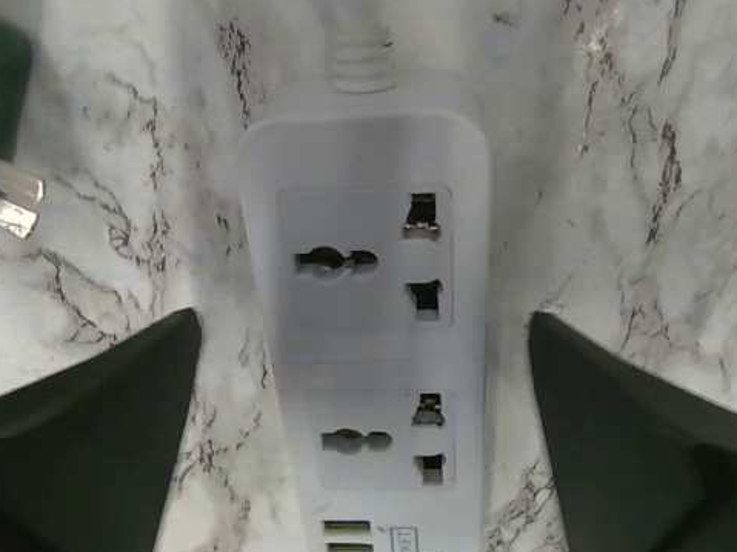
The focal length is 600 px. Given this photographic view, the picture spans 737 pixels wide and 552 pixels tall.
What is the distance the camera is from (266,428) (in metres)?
0.192

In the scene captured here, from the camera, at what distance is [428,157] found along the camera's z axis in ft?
0.368

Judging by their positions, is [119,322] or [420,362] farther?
[119,322]

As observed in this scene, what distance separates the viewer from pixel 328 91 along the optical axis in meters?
0.127

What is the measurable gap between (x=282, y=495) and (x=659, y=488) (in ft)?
0.500

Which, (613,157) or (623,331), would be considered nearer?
(613,157)

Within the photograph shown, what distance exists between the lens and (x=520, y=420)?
7.13 inches

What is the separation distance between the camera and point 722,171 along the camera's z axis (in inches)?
5.40

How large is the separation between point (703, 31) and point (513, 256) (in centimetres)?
6.6

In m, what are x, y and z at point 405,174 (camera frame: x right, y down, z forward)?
(0.007, -0.019, 0.114)

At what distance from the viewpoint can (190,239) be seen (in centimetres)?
16.0

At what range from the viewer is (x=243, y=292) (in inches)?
6.57

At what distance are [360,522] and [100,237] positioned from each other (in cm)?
10.3

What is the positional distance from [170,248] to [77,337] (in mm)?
45

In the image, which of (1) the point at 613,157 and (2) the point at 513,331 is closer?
(1) the point at 613,157

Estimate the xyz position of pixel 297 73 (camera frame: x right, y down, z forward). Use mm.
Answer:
(-16, -46, 135)

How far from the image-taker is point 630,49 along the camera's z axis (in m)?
0.126

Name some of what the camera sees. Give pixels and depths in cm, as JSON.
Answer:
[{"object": "white power strip", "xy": [363, 395], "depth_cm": 14.3}]
